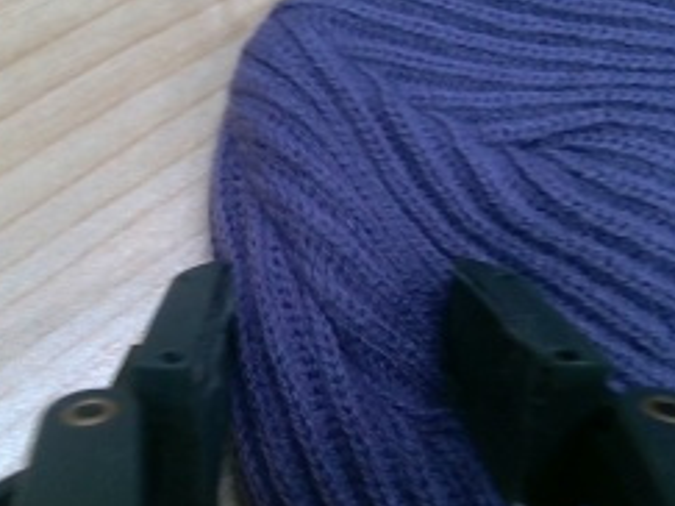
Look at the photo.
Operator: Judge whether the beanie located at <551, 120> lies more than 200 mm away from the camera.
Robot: no
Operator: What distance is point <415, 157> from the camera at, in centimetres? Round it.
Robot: approximately 10 cm
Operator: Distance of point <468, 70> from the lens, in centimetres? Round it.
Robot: approximately 12 cm
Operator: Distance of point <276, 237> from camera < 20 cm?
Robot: yes
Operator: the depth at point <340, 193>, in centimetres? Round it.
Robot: approximately 10 cm
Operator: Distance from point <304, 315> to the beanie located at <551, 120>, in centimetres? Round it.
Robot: approximately 6 cm
